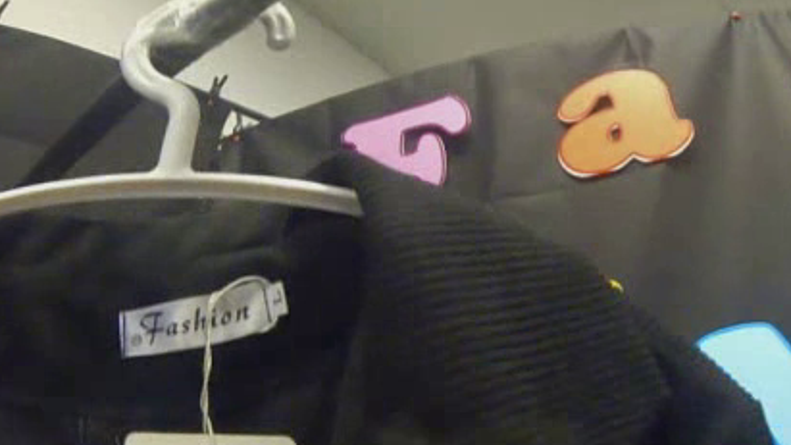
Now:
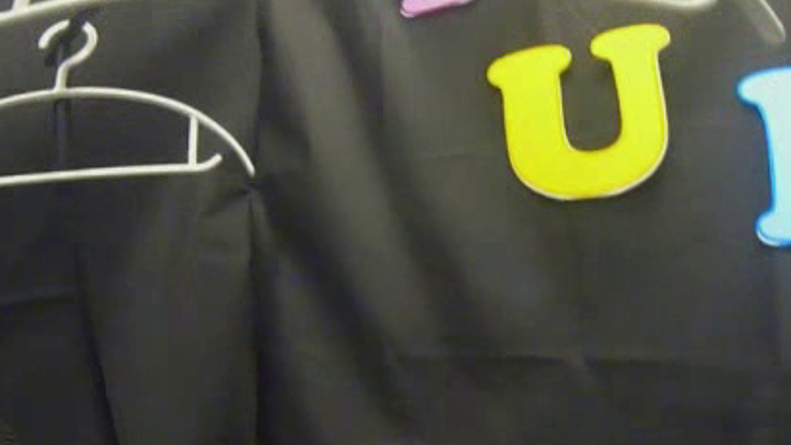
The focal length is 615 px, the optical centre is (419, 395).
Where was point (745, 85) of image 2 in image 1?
[705, 343]
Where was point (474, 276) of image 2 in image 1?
out of view
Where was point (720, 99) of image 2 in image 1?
[682, 353]
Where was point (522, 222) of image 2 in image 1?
out of view
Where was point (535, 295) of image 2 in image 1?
out of view
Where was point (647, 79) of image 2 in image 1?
hidden
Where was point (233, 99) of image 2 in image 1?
hidden
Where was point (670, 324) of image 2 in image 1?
out of view
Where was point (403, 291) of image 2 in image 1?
out of view
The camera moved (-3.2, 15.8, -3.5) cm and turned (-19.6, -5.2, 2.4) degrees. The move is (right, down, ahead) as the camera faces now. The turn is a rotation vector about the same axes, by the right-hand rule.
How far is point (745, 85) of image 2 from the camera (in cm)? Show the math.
Match in image 1: (705, 343)
Lens distortion: too large to triangulate
Estimated depth ≈ 67.7 cm
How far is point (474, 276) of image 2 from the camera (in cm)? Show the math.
Match in image 1: out of view, so can't triangulate
Estimated depth ≈ 95.6 cm
